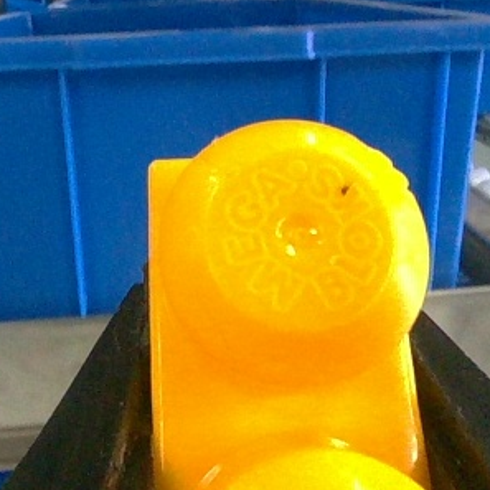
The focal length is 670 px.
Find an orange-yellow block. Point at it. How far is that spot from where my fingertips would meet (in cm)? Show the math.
Where the fingertips would meet: at (258, 311), depth ≈ 10.0 cm
Orange-yellow block: at (294, 246), depth ≈ 6.7 cm
Ahead = object depth − fingertip depth = 6.7 − 10.0 = -3.3 cm
Right of the fingertips ≈ 0.1 cm
Down from the fingertips ≈ -1.4 cm
Distance = √(ahead² + right² + down²) = √((-3.3)² + 0.1² + (-1.4)²) = 3.6 cm
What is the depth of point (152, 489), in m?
0.069
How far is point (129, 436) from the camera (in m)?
0.071
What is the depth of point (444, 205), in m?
0.391
